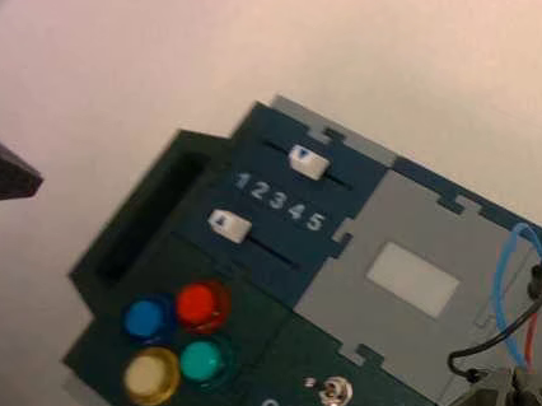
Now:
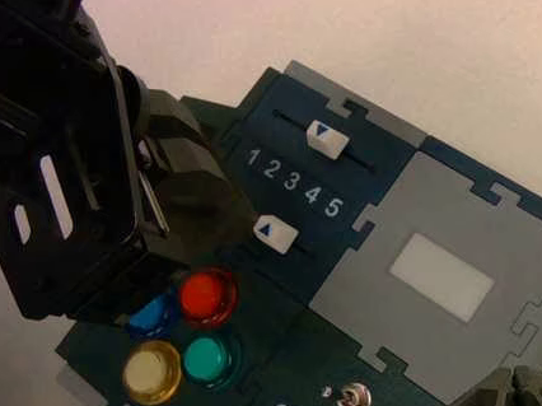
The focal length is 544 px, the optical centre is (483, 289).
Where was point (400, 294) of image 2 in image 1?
[376, 296]
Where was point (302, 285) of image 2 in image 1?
[287, 292]
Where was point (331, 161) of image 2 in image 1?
[313, 181]
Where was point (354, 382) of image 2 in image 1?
[335, 376]
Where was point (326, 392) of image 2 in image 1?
[309, 382]
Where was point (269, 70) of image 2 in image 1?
[255, 103]
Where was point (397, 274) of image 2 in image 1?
[373, 278]
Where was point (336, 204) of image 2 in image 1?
[318, 219]
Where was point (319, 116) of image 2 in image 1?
[301, 142]
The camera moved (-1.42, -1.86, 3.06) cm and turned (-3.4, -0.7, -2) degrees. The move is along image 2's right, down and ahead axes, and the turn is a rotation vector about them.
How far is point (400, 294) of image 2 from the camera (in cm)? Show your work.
Match in image 1: (376, 296)
Lens distortion: small
Without the rotation = (376, 296) rotated by (3.4, 0.7, 2) degrees = (383, 260)
Parallax in y = 260 - 294 = -34 px
Pixels from centre = 260 - 289 = -29 px
Depth = (focal length * move down - pixels from centre * move ahead) / parallax = (544 * (-1.86) - (-29) * 3.06) / (-34) = (-1011.84 - (-88.74)) / (-34) = -923.1 / (-34) = 27.2 cm
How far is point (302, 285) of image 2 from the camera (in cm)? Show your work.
Match in image 1: (287, 292)
Lens distortion: small
Without the rotation = (287, 292) rotated by (3.4, 0.7, 2) degrees = (295, 253)
Parallax in y = 253 - 285 = -32 px
Pixels from centre = 253 - 289 = -36 px
Depth = (focal length * move down - pixels from centre * move ahead) / parallax = (544 * (-1.86) - (-36) * 3.06) / (-32) = (-1011.84 - (-110.16)) / (-32) = -901.68 / (-32) = 28.2 cm
